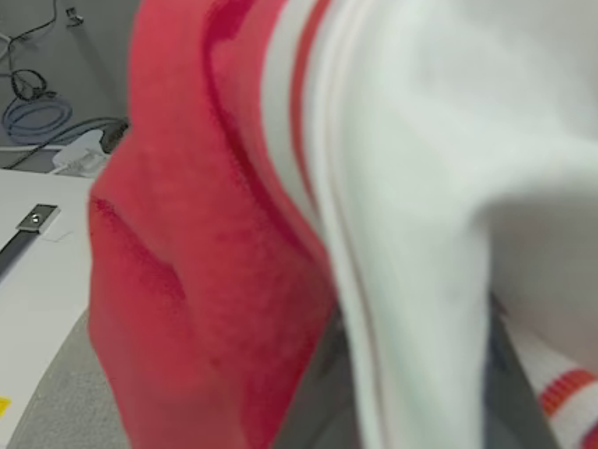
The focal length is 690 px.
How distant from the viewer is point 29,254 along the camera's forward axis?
0.71 metres

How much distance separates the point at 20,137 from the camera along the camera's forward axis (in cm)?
117.7

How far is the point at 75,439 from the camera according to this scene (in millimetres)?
338

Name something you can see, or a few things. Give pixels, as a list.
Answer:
- garment [554, 163]

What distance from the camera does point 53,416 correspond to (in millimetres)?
356

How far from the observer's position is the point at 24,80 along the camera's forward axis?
1298 mm

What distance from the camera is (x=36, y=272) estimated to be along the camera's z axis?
695mm

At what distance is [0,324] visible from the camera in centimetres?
65.4

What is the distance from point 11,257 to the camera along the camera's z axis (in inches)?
28.25
